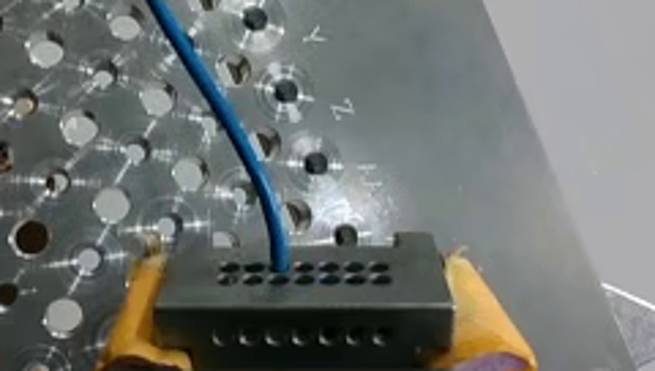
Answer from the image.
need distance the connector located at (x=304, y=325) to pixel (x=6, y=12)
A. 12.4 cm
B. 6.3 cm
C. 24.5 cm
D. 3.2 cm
A. 12.4 cm
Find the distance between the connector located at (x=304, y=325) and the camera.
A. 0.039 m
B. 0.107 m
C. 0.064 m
B. 0.107 m
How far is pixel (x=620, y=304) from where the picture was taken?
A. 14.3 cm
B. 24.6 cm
B. 24.6 cm
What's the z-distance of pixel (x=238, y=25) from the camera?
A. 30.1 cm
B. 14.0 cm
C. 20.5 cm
C. 20.5 cm
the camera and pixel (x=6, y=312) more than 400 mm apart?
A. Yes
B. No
B. No
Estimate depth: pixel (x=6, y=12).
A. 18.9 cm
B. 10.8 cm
A. 18.9 cm
